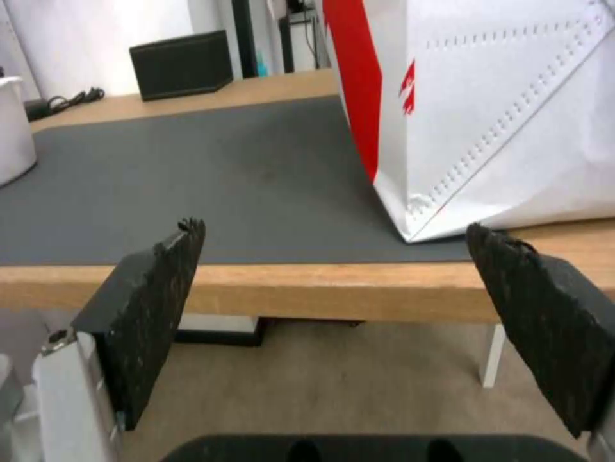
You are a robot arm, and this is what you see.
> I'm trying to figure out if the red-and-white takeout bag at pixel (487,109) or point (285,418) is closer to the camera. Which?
The red-and-white takeout bag at pixel (487,109)
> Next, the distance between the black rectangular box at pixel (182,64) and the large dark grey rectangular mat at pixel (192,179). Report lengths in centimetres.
46.6 centimetres
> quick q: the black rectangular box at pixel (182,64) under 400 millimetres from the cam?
No
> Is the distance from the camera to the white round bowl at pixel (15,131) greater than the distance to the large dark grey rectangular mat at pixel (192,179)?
Yes
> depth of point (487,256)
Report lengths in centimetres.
10.9 centimetres
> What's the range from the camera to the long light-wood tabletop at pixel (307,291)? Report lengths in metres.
0.219 metres
